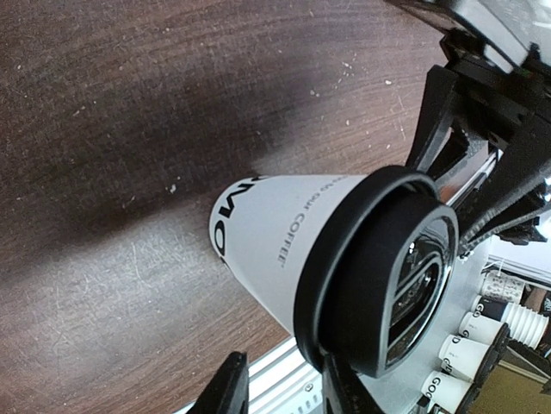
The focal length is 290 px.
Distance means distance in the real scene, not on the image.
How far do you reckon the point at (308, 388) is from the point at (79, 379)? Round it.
Roughly 22 centimetres.

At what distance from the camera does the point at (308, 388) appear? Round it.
Roughly 27 centimetres.

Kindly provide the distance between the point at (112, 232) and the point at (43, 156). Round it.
Roughly 6 centimetres.

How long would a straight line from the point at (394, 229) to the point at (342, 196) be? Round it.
Roughly 2 centimetres.

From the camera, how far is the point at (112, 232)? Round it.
Roughly 14 centimetres.

